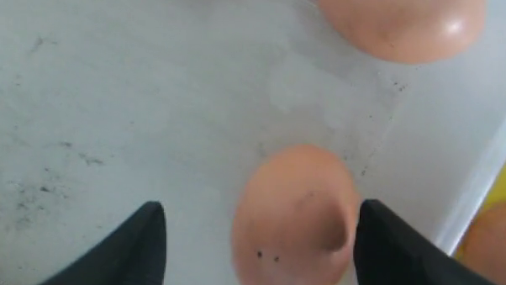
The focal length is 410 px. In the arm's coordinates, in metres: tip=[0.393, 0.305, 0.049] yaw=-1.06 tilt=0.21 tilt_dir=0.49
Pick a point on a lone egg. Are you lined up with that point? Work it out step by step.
Lone egg: at (290, 225)
Spot straight below the gripper: (265, 229)
Error right in the picture: about 0.007 m
Error up in the picture: about 0.003 m
Picture right, in the arm's axes = (cos(yaw), sin(yaw)) = (cos(-1.06), sin(-1.06)) = (0.489, -0.872)
Picture up, in the arm's axes = (-sin(yaw), cos(yaw)) = (0.872, 0.489)
Move = error right * picture right + error up * picture up = 0.007 * (0.489, -0.872) + 0.003 * (0.872, 0.489) = (0.006, -0.005) m
Target = tip + move = (0.393, 0.305) + (0.006, -0.005) = (0.399, 0.300) m
Length of the move = sqrt(0.006^2 + (-0.005)^2) = 0.008 m
Lined up (within 0.02 m)? 0.008 < 0.02, so yes
